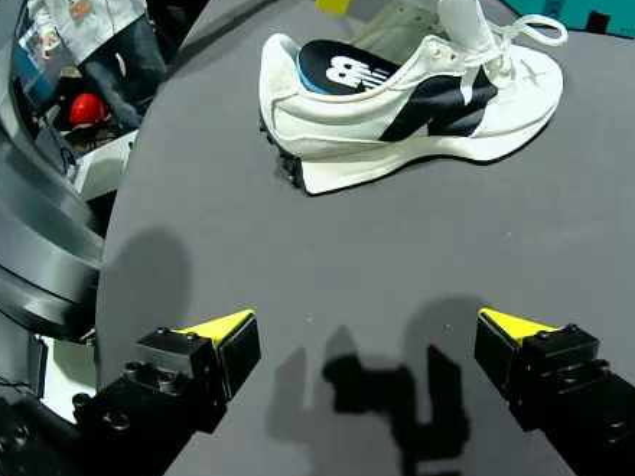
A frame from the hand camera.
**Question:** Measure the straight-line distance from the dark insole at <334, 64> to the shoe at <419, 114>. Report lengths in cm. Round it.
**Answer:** About 7 cm, straight-line.

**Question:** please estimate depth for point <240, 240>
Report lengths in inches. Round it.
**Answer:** Around 10 in.

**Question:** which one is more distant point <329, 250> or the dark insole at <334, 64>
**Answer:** point <329, 250>

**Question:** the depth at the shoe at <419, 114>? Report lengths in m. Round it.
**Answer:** Roughly 0.19 m from the viewpoint.

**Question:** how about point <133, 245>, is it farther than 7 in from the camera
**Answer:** yes

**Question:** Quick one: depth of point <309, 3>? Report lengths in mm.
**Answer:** 437 mm, roughly.

